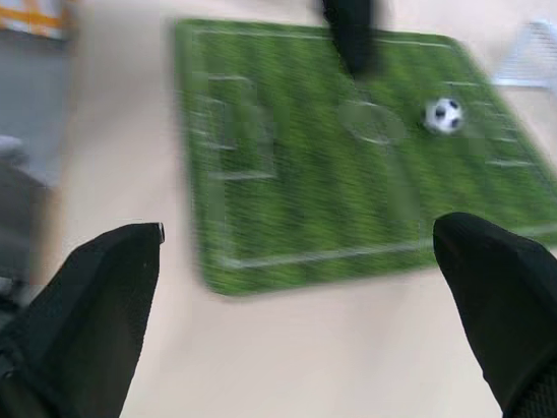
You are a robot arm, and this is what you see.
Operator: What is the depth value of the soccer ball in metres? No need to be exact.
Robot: Estimated at 0.25 m.
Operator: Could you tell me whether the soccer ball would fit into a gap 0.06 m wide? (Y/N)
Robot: Y
